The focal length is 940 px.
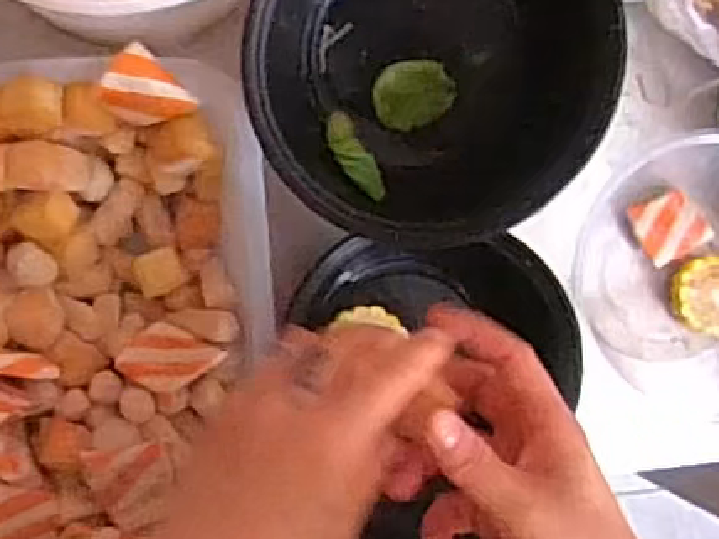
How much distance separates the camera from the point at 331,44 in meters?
0.50

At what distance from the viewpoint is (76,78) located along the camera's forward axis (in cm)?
50.9

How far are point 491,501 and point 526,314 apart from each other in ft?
0.55

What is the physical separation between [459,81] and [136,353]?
0.750 ft

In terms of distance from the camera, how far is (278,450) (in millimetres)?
366

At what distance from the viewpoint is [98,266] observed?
54.3 cm

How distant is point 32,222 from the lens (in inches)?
19.79

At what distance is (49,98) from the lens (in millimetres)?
490

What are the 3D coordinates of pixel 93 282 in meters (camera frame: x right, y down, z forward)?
(-0.155, 0.008, 0.536)

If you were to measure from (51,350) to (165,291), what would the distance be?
0.237 ft

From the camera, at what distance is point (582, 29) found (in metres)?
0.43

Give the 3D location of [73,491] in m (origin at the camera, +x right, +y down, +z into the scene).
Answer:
(-0.157, 0.121, 0.505)

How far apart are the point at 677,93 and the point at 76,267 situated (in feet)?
1.32

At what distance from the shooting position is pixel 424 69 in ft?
1.61

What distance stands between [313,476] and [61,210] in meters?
0.24

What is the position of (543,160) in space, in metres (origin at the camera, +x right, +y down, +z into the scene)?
(0.086, -0.052, 0.453)

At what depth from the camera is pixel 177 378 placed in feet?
1.67

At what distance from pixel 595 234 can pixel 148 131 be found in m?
0.29
